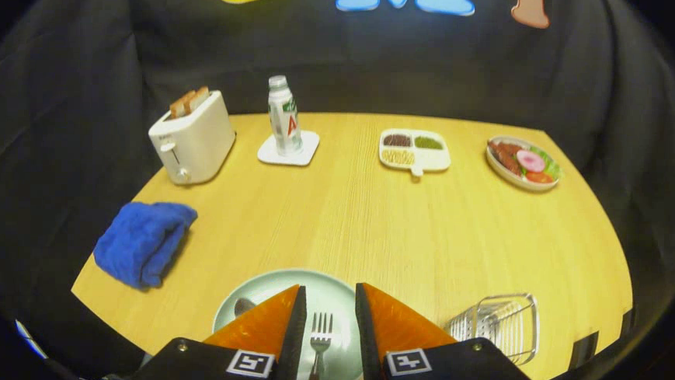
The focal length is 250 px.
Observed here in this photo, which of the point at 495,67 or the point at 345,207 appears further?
the point at 495,67

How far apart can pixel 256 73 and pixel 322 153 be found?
0.351 meters

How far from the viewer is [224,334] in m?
0.082

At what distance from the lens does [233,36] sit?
1.707 ft

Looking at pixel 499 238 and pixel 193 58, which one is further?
pixel 193 58

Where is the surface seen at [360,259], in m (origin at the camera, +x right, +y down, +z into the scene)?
(0.034, 0.116, 0.352)

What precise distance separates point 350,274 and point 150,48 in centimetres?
96.1

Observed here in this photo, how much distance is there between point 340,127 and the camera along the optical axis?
2.151 ft

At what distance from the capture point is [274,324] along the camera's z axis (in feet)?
0.320

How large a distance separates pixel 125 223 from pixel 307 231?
31.4 centimetres

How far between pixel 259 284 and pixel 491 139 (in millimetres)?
596

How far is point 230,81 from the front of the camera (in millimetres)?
639

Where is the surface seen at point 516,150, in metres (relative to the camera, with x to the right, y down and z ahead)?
(0.432, -0.105, 0.484)

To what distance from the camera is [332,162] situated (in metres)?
0.541

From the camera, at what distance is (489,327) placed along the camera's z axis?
0.721 feet

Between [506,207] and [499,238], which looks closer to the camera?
[499,238]

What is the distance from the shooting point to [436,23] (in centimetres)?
45.1

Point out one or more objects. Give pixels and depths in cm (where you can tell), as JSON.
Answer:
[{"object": "pale green plate", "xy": [339, 286], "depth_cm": 28.9}, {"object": "spoon", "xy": [244, 305], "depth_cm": 27.1}, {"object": "blue cloth", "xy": [142, 242], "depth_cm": 26.9}, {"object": "fork", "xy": [318, 346]}, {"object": "white toaster", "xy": [192, 139], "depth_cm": 39.5}, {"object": "wire cutlery holder", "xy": [499, 324]}]
